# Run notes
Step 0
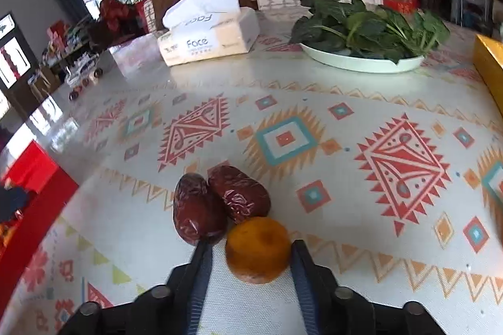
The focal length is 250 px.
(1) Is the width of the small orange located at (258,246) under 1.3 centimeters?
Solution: No
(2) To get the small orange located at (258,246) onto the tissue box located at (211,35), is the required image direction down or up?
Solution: Up
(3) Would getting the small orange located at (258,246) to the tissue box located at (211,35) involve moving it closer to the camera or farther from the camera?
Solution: Farther
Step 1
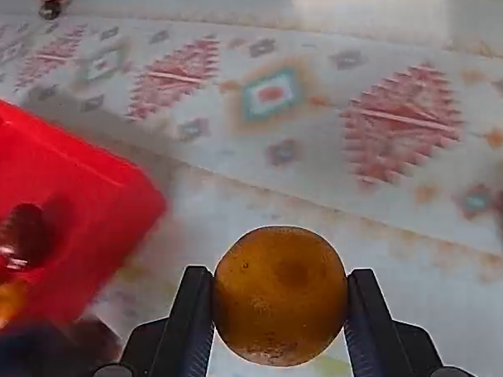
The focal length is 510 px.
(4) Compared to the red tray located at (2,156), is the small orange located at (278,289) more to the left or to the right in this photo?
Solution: Right
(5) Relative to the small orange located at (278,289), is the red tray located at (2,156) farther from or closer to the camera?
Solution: Farther
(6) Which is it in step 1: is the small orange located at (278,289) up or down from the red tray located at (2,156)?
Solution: Down
